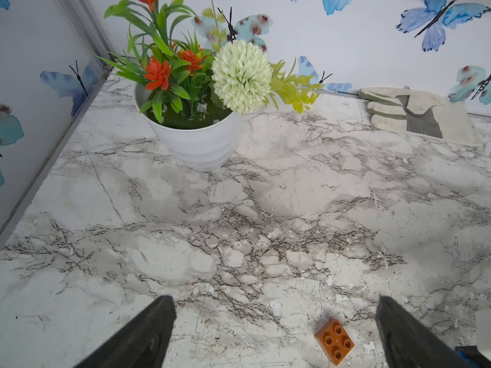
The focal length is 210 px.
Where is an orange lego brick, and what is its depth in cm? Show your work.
Location: (333, 339)
Edge pixels: (323, 349), (346, 334)
Span in the image = √((346 - 323)² + (349 - 334)²) = 27 px
True span ≈ 3.3 cm
Depth = focal length · true span / span in the image = 210 · 3.3 / 27 = 25.7 cm
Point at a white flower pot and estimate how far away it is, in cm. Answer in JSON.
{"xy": [202, 147], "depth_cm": 25.8}
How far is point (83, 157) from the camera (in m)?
0.323
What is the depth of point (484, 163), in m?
0.410
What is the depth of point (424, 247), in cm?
32.4
